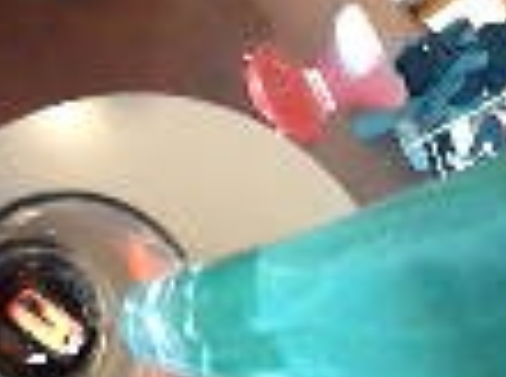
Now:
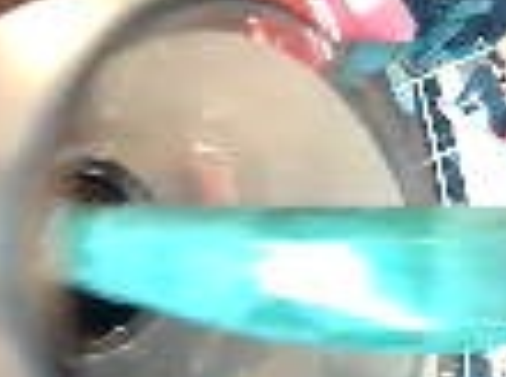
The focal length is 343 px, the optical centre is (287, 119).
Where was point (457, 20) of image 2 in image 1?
[458, 75]
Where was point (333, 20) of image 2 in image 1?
[327, 90]
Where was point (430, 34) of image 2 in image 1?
[433, 91]
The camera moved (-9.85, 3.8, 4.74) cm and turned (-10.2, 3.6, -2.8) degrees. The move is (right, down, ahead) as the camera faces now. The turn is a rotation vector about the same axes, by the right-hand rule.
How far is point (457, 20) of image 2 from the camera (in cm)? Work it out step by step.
Match in image 1: (458, 75)
Lens distortion: too large to triangulate
Depth by eye ≈ 213.3 cm
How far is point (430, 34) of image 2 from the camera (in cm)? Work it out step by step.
Match in image 1: (433, 91)
Lens distortion: too large to triangulate
Depth by eye ≈ 224.8 cm
